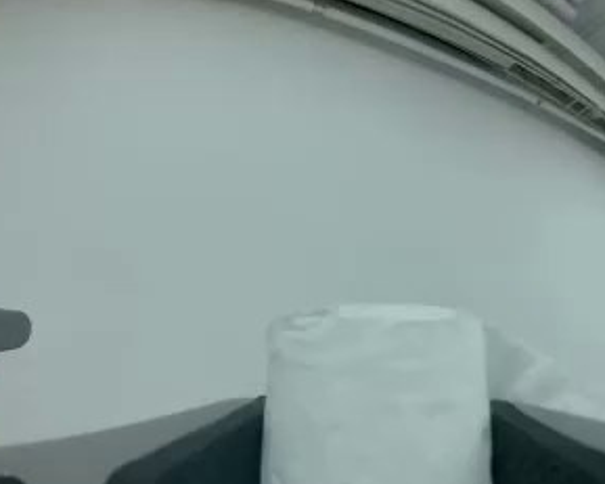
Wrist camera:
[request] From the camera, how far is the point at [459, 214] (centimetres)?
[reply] About 119.5 centimetres.
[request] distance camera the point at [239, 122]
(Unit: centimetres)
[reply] I'd say 107.8 centimetres.
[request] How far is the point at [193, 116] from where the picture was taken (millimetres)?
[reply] Around 1049 millimetres.
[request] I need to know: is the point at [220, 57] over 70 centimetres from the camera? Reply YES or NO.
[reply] YES
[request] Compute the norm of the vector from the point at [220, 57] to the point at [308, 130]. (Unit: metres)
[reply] It's about 0.449 metres.
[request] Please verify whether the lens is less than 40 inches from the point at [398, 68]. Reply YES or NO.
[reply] NO
